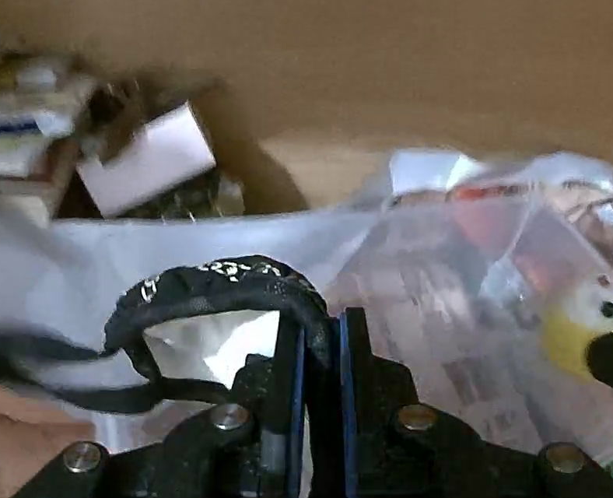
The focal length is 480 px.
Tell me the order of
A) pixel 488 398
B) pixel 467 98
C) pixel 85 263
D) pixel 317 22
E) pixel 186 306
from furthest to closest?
1. pixel 467 98
2. pixel 317 22
3. pixel 488 398
4. pixel 85 263
5. pixel 186 306

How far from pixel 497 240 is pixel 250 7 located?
21.8 centimetres

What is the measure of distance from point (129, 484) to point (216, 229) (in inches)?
6.89

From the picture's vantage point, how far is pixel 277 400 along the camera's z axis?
8.7cm

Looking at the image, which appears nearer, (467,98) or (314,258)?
(314,258)

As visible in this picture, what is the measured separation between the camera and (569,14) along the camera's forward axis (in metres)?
0.289

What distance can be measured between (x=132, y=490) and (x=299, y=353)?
0.046 m

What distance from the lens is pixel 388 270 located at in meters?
0.308

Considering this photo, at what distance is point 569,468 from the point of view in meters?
0.066

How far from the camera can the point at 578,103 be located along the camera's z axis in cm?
34.8

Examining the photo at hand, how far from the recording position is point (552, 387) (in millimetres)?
251

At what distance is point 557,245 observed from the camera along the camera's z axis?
0.257 metres

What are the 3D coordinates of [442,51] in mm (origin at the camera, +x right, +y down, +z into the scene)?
(94, -135, 301)

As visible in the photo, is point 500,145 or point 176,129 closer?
point 176,129

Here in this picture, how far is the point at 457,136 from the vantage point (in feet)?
1.159

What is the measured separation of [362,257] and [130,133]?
16.4 centimetres

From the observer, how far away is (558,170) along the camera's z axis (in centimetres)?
39.2

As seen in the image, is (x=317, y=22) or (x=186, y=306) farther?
(x=317, y=22)

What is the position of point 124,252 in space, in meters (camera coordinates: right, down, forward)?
(-0.092, 0.003, 0.229)

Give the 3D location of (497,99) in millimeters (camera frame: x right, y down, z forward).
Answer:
(147, -114, 334)

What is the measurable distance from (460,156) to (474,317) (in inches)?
5.53

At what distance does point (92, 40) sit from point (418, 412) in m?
0.276

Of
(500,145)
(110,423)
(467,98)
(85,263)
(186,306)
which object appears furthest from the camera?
(500,145)
